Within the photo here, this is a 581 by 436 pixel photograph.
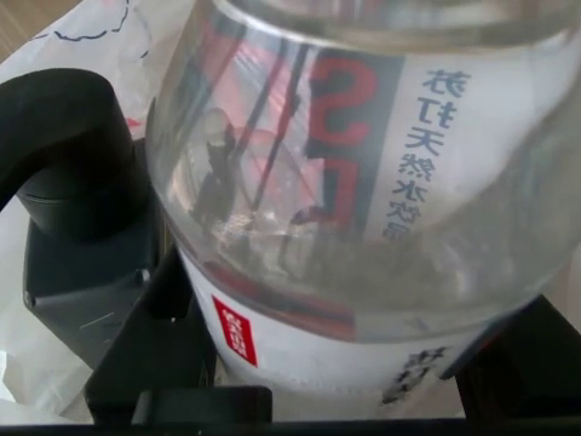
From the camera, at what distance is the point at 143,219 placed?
0.342ft

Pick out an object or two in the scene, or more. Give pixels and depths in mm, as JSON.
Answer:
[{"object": "black pump bottle", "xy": [59, 158], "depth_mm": 83}]

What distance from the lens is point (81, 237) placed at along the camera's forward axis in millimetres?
99

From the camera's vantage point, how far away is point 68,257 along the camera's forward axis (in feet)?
0.315

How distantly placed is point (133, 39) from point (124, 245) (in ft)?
0.443

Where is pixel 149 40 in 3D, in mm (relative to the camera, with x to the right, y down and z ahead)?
(-73, -91, 199)

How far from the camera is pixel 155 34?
0.202m

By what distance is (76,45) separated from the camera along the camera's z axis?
0.550 ft

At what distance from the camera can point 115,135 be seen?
0.296 feet

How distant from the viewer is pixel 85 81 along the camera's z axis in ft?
0.299

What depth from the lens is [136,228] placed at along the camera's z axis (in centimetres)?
10.3

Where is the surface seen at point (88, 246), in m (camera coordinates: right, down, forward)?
(-0.051, 0.007, 0.098)

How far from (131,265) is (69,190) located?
0.89 inches

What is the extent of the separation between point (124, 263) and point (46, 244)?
21 millimetres
